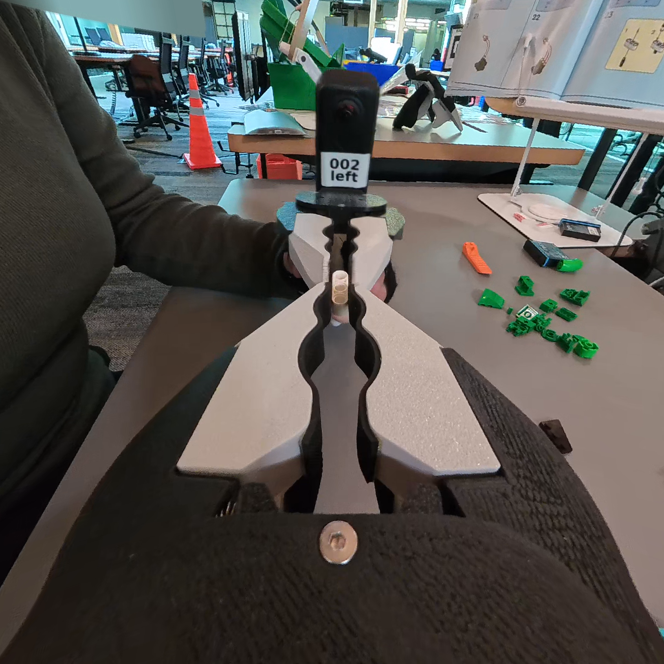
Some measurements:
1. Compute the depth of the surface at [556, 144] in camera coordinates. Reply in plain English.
The range from the camera to the surface at [556, 144] is 68.9cm.
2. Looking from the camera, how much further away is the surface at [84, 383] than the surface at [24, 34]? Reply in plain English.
Along the viewing axis, the surface at [84, 383] lies beyond the surface at [24, 34] by 8.7cm.
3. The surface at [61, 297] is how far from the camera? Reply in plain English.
The depth of the surface at [61, 297] is 23.1cm.
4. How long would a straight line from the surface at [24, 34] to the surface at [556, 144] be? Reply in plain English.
Straight-line distance, the surface at [24, 34] to the surface at [556, 144]: 87.6cm.
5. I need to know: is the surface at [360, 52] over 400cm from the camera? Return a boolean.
False
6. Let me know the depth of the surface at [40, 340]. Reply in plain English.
In camera coordinates, the surface at [40, 340] has a depth of 22.3cm.
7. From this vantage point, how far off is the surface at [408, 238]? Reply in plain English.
The estimated depth of the surface at [408, 238] from the camera is 47.8cm.
